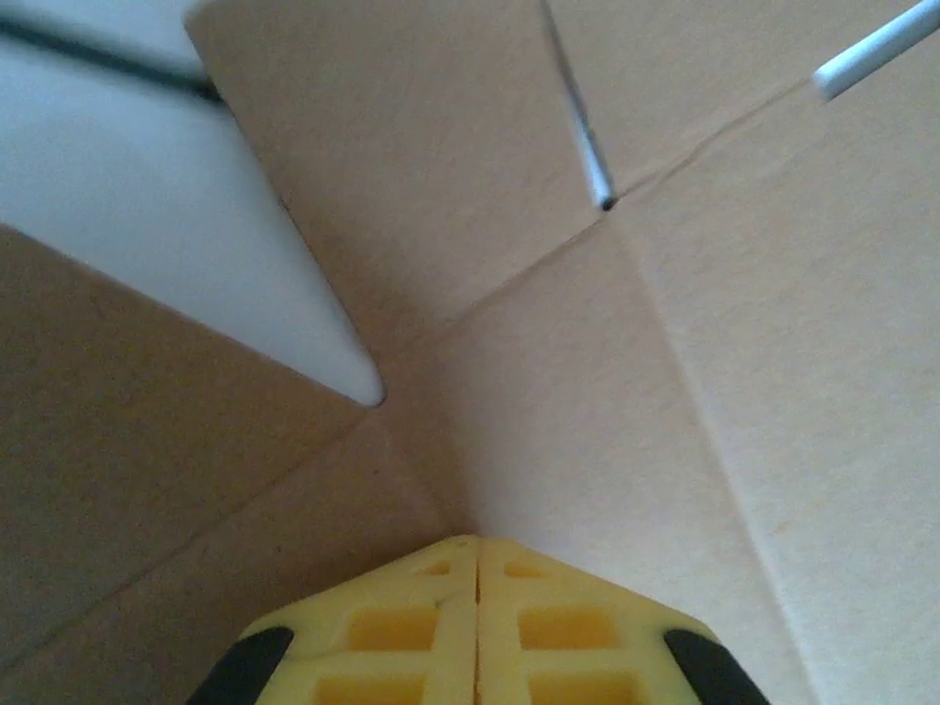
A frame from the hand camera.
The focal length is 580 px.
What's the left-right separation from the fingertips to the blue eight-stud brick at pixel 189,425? I can't spot any blue eight-stud brick.
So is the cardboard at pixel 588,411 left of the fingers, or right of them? Right.
